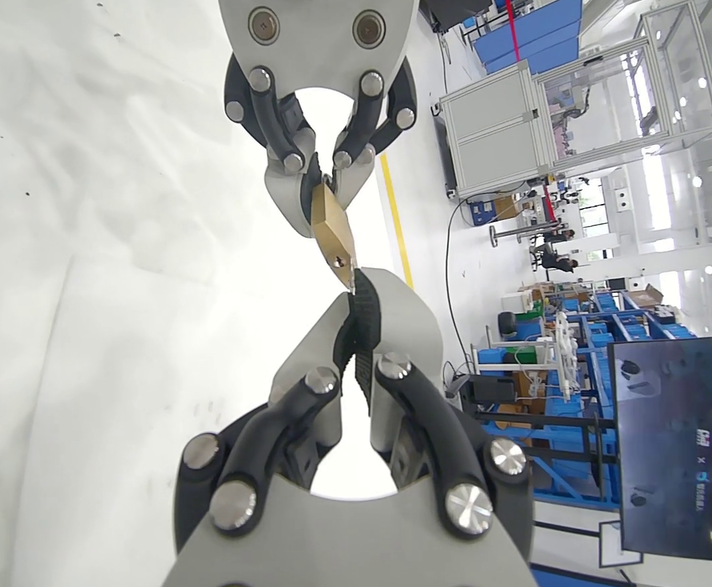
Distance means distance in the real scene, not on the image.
- pixel (578, 567) to pixel (108, 353) dist: 3.78 m
- true distance pixel (553, 120) to pixel (204, 390): 3.41 m
- depth to pixel (537, 431): 2.39 m
- depth to pixel (345, 0): 0.11 m
- dist pixel (537, 431) to pixel (345, 0): 2.90 m
- pixel (578, 567) depth (from camera): 2.48 m
- pixel (553, 120) compared to pixel (108, 353), nearer: pixel (108, 353)
